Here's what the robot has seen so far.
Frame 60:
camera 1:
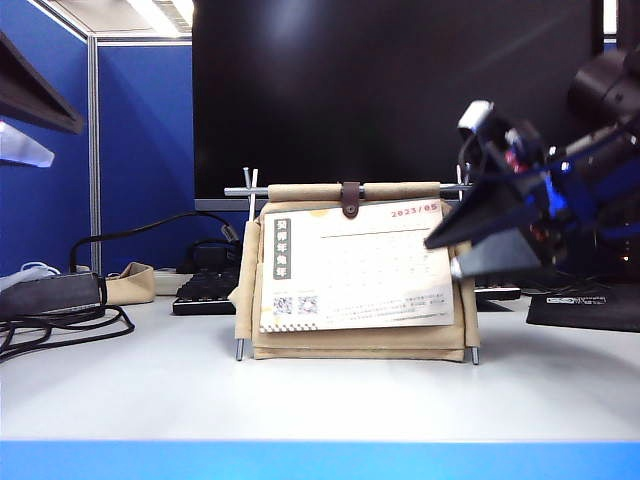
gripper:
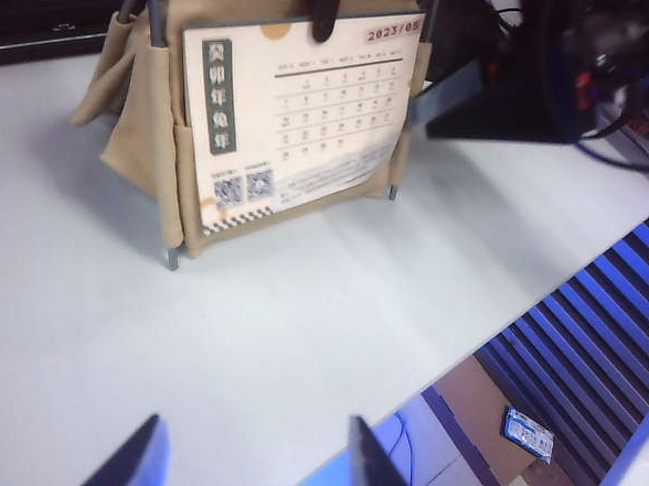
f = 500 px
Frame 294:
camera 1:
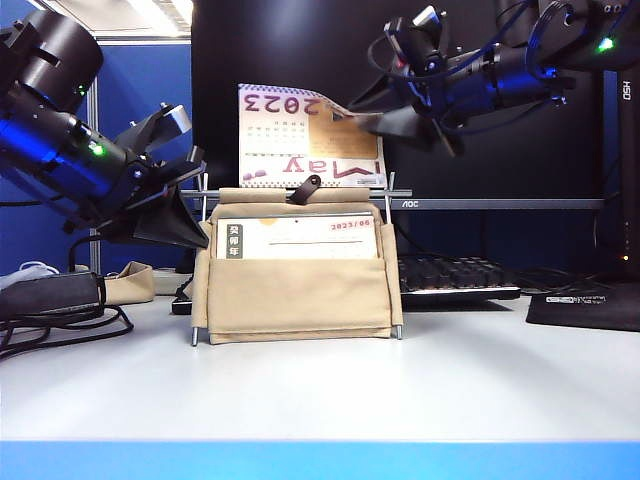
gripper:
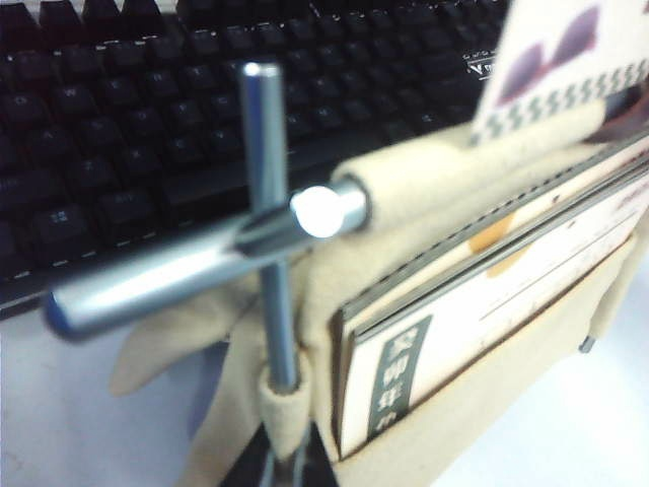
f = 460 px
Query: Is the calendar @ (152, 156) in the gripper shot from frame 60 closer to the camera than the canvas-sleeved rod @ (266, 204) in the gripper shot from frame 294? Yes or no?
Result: no
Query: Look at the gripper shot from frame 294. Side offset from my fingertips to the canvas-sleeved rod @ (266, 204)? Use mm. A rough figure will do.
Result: left by 1 mm
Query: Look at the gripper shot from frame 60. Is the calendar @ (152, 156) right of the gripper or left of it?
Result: left
